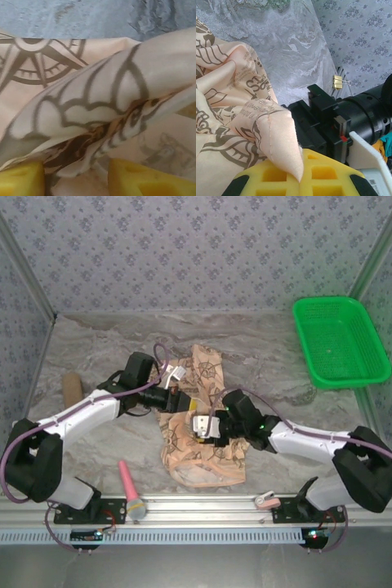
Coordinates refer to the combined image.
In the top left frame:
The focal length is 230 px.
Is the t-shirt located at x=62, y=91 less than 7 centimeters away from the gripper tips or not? Yes
